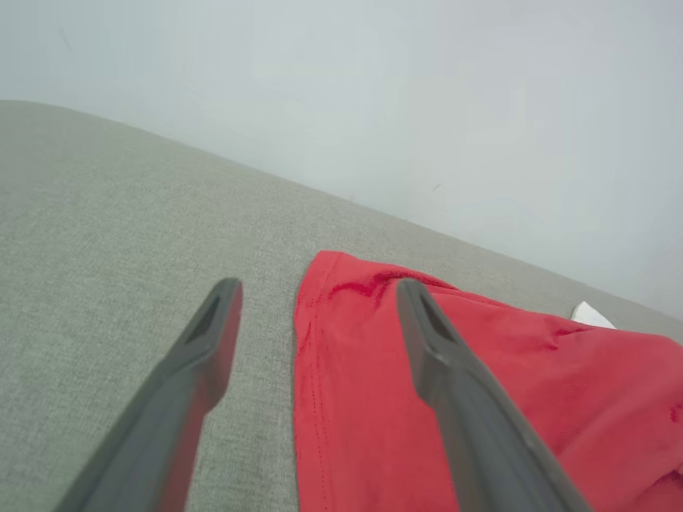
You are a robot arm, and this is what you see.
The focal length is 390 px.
Q1. If I'm looking through this camera, how far away is the garment at pixel (352, 422)?
A1. About 20.5 cm.

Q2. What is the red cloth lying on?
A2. The red cloth is lying on a grey surface.

Q3. Could you check if the spot at (280, 359) is closer to the camera than 47 cm? (Y/N)
A3. Y.

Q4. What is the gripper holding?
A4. The gripper isn't holding anything; its fingers are open.

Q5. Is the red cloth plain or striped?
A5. Plain

